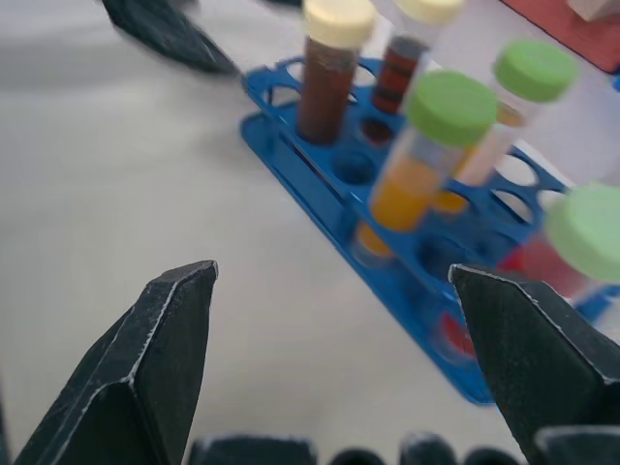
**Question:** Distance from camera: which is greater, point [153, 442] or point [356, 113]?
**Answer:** point [356, 113]

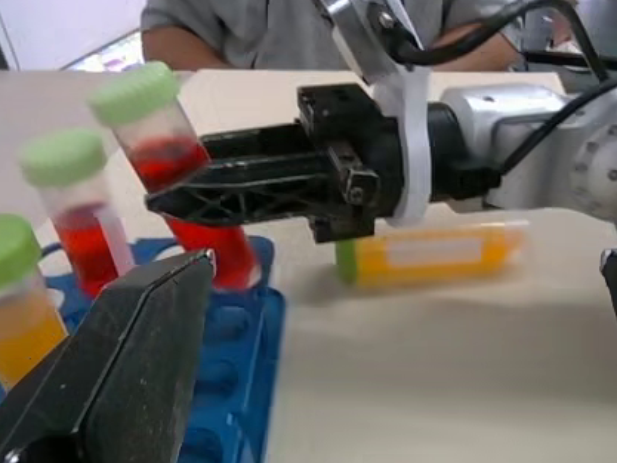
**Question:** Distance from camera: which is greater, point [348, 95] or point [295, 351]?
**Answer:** point [295, 351]

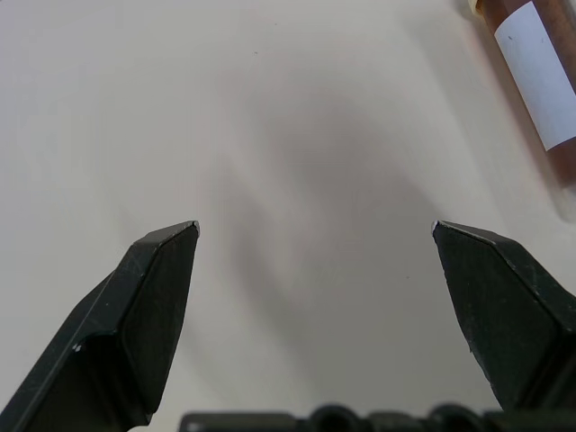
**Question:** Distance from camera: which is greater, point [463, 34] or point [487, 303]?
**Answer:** point [463, 34]

